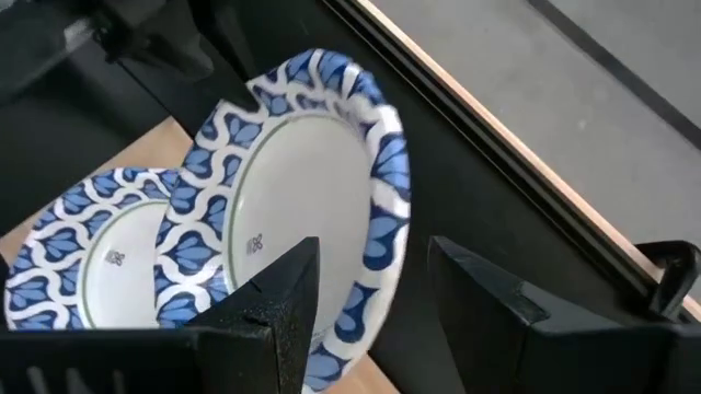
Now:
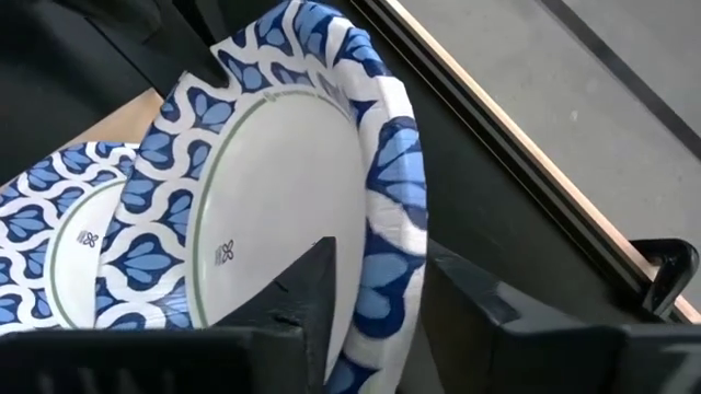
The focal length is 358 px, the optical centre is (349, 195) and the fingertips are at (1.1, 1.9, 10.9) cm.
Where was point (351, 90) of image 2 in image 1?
[360, 114]
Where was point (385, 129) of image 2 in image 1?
[382, 140]
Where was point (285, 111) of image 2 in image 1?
[303, 129]
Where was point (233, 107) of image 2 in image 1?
[261, 128]
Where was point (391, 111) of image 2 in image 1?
[387, 128]
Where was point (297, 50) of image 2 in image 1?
[319, 86]
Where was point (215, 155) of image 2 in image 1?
[244, 167]
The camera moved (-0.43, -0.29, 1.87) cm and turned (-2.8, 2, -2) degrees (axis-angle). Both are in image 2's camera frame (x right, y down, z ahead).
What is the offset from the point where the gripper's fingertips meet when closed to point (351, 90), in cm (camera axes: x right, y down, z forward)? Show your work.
Match in image 1: (360, 114)
Lens distortion: small, but the point shifts too little to triangulate reliably
Depth ~ 10.4 cm
Right of the camera = (x - centre x) * depth / focal length = (351 - 349) * 10.4 / 358 = 0.1 cm
Down from the camera = (y - centre y) * depth / focal length = (90 - 195) * 10.4 / 358 = -3.1 cm
Offset = (right, down, depth) - fingertips = (0.1, -3.1, 10.4) - (1.1, 1.9, 10.9) = (-1.0, -5.0, -0.5) cm
Would the fingertips close on that exact spot? no
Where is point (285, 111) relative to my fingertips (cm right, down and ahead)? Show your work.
Match in image 1: (303, 129)
Lens distortion: small
Corrected for the turn = (303, 129) rotated by (2.8, -2, 2) degrees = (292, 109)
Shift in x = 292 - 285 = 7 px, too small to triangulate
Depth ~ 16.1 cm
Right of the camera = (x - centre x) * depth / focal length = (285 - 349) * 16.1 / 358 = -2.9 cm
Down from the camera = (y - centre y) * depth / focal length = (111 - 195) * 16.1 / 358 = -3.8 cm
Offset = (right, down, depth) - fingertips = (-2.9, -3.8, 16.1) - (1.1, 1.9, 10.9) = (-4.0, -5.7, 5.2) cm
Would the fingertips close on that exact spot? no
